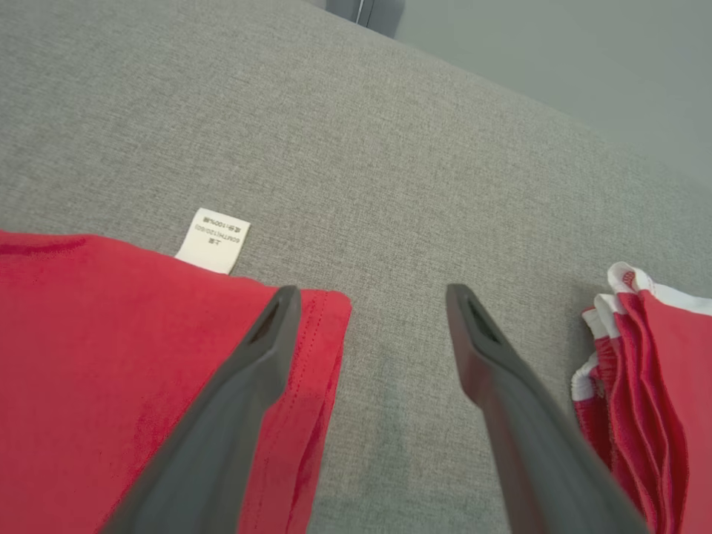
Between the red hem at pixel (69, 334) and the spot at (694, 309), the one lying at greater depth is the spot at (694, 309).
Subtracting the depth of the spot at (152, 43) from that of the spot at (681, 178) gives 10.7 centimetres.
The spot at (656, 30) is at a depth of 44.2 centimetres.
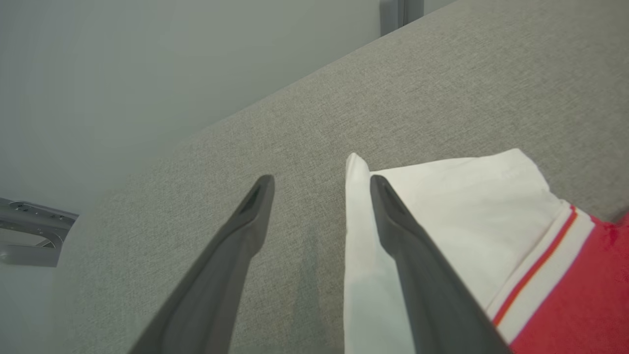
Between the spot at (210, 45) and the white sleeve at pixel (467, 207), the one lying at greater depth is the spot at (210, 45).
The spot at (253, 14) is at a depth of 42.7 centimetres.
